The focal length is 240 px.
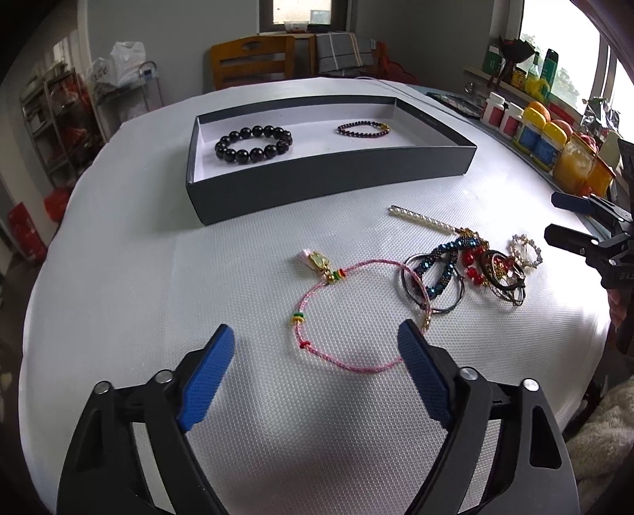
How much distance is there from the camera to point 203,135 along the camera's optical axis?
25.6 cm

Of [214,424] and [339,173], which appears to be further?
[339,173]

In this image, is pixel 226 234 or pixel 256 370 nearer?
pixel 256 370

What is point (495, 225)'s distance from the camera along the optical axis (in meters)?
0.194

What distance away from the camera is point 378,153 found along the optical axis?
0.593 ft

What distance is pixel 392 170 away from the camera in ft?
0.668

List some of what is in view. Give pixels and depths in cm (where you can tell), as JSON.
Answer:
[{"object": "pink cord bracelet", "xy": [337, 313]}, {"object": "dark tray", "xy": [325, 186], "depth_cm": 19.3}, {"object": "white table cover", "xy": [159, 277], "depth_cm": 14.7}, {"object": "black bead bracelet", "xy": [254, 145]}, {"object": "thin purple bead bracelet", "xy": [363, 130]}]

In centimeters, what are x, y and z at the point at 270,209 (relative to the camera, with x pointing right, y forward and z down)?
(-3.7, 19.0, -4.2)

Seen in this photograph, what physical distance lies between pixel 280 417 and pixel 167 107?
0.654 m

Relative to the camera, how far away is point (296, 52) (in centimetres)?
87.8

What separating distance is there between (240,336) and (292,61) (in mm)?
1273

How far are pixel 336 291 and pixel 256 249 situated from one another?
6.3 centimetres

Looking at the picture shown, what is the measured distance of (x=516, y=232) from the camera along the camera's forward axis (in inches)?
7.58

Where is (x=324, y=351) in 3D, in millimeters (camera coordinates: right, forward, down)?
(4, 124, 48)

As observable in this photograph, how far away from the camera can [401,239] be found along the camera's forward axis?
6.92 inches

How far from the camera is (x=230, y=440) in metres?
0.092

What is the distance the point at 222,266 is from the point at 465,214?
216 mm

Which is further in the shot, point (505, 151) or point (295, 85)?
point (295, 85)
